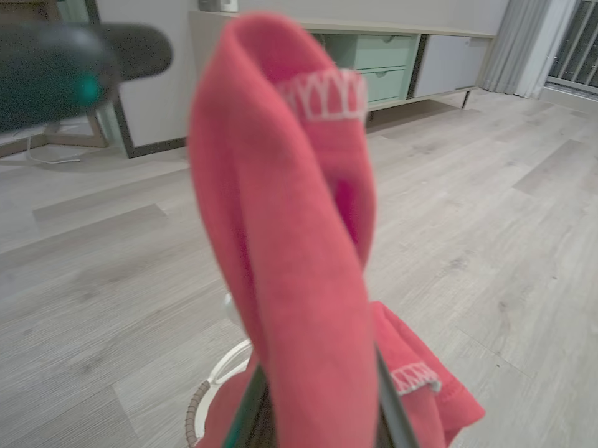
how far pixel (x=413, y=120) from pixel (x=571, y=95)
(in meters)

2.249m

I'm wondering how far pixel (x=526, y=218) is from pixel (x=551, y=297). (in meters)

0.442m

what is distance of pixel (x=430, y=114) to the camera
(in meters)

2.291m

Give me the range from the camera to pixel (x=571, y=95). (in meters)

2.956m

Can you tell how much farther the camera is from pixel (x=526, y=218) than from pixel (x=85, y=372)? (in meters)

0.534m

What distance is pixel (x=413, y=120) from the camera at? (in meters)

2.119m

